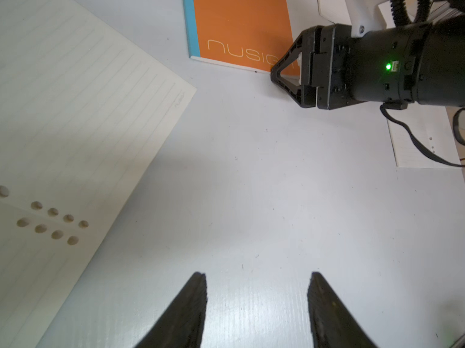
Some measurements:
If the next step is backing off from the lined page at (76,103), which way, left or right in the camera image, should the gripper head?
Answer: right
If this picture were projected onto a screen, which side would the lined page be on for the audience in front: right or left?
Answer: left
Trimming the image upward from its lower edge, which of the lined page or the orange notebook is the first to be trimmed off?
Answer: the lined page
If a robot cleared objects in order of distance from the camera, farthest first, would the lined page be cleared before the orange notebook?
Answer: no
